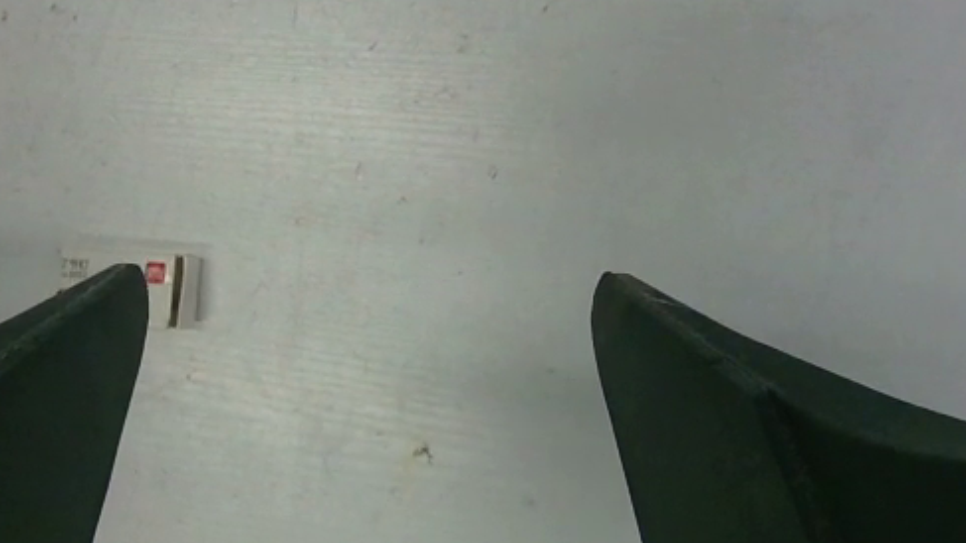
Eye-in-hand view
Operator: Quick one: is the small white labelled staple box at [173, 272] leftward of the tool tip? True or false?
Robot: true
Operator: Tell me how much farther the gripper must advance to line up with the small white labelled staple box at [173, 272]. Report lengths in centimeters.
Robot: Roughly 9.6 cm.
